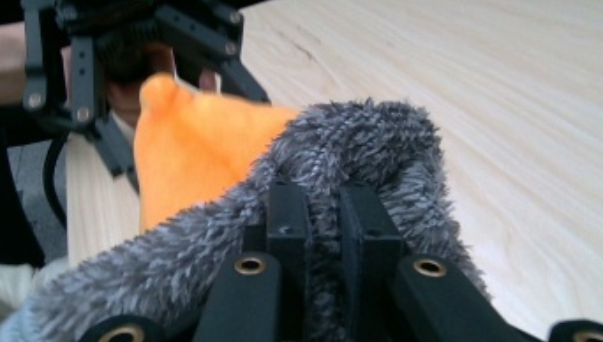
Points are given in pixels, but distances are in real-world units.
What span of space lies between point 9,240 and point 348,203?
0.499 m

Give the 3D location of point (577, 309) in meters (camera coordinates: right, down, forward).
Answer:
(0.135, 0.068, 0.194)

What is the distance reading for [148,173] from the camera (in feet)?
0.456

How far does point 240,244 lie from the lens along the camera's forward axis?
0.275 feet

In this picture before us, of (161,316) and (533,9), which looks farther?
(533,9)

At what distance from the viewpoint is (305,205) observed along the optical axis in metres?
0.083

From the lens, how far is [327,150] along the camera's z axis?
0.311 ft

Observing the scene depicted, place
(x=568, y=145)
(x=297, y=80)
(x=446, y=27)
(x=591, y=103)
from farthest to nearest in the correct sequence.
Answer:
(x=446, y=27), (x=297, y=80), (x=591, y=103), (x=568, y=145)

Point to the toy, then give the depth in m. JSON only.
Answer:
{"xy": [187, 150], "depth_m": 0.139}

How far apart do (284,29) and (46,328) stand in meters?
0.464

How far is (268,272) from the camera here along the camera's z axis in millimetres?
65

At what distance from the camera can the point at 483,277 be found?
211mm

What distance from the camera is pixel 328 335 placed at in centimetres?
8.1

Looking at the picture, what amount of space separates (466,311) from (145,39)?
0.201m

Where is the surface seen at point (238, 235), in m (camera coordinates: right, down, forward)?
(-0.014, 0.014, 0.085)

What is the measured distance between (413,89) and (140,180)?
277 millimetres

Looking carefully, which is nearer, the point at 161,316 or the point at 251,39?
the point at 161,316

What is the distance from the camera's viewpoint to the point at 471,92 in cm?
34.0
